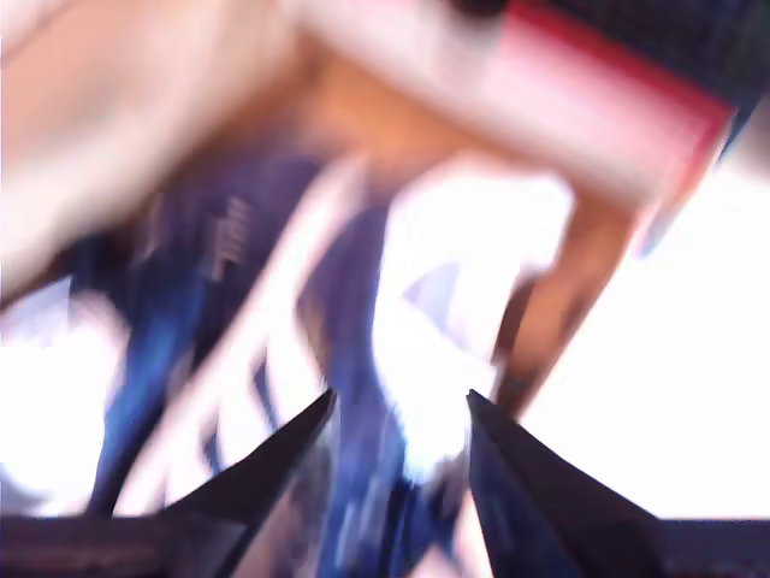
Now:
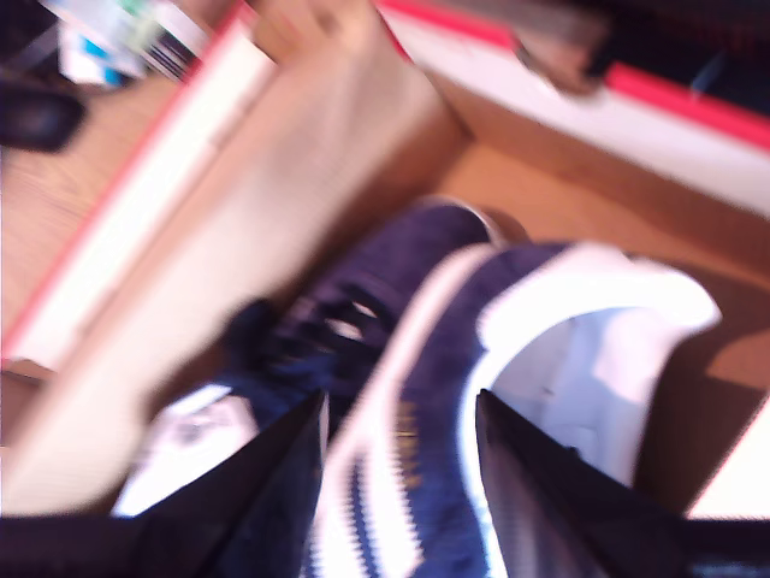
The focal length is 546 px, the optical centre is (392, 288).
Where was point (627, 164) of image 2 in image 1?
[480, 131]
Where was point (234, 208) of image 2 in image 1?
[80, 123]
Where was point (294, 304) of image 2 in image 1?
[135, 241]
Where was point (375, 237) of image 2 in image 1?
[233, 176]
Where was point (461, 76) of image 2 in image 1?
[336, 25]
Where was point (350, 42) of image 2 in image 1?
out of view
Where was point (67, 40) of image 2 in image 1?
out of view
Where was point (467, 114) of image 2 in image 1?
[327, 66]
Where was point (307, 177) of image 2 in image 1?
[166, 101]
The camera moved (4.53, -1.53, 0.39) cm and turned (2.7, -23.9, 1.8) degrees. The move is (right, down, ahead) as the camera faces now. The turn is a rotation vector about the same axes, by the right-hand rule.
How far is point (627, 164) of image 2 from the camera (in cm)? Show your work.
In image 1: (480, 131)
Lens distortion: small
With the camera's turn undone = (480, 131) rotated by (-2.7, 23.9, -1.8) degrees = (738, 127)
Shift in x = 738 - 627 = 111 px
Pixels from centre = 738 - 392 = 346 px
Depth = (focal length · move right - pixels from centre · move ahead) / shift = (546 · 4.53 - 346 · 0.39) / 111 = (2473.38 - 134.94) / 111 = 2338.44 / 111 = 21.1 cm
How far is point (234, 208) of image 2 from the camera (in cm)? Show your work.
In image 1: (80, 123)
Lens distortion: small
With the camera's turn undone = (80, 123) rotated by (-2.7, 23.9, -1.8) degrees = (334, 175)
Shift in x = 334 - 234 = 100 px
Pixels from centre = 334 - 392 = -58 px
Depth = (focal length · move right - pixels from centre · move ahead) / shift = (546 · 4.53 - (-58) · 0.39) / 100 = (2473.38 - (-22.62)) / 100 = 2496 / 100 = 25.0 cm
